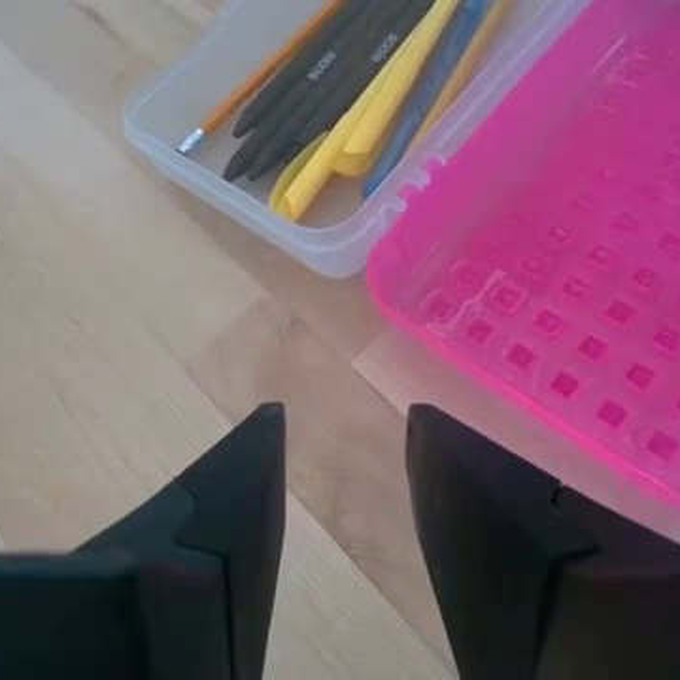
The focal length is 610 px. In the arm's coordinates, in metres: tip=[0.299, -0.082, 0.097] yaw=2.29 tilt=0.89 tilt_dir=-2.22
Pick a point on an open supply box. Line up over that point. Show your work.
Open supply box: at (518, 210)
Spot straight below the gripper: (398, 547)
Error right in the picture ≈ 0.058 m
Error up in the picture ≈ 0.124 m
Picture right, in the arm's axes = (cos(yaw), sin(yaw)) = (cos(2.29), sin(2.29)) = (-0.659, 0.752)
Picture up, in the arm's axes = (-sin(yaw), cos(yaw)) = (-0.752, -0.659)
Move = error right · picture right + error up · picture up = 0.058 · (-0.659, 0.752) + 0.124 · (-0.752, -0.659) = (-0.131, -0.038) m
Target = tip + move = (0.299, -0.082) + (-0.131, -0.038) = (0.168, -0.120) m
Distance to move = √((-0.131)² + (-0.038)²) = 0.136 m
Lined up before moving (within 0.02 m)? 0.136 ≥ 0.02, so no
